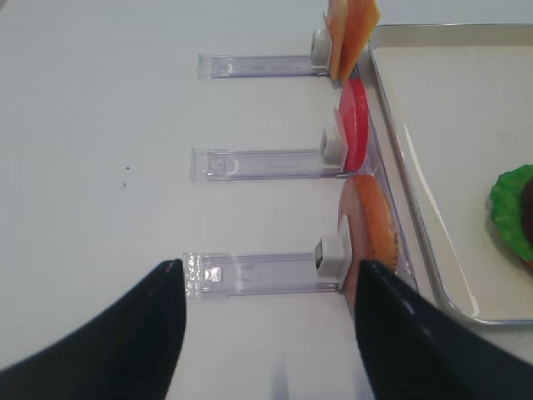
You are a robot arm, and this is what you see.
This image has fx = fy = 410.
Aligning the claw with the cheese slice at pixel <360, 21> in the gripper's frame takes 10 centimetres right and 7 centimetres up.
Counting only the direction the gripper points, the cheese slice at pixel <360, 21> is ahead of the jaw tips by 34 centimetres.
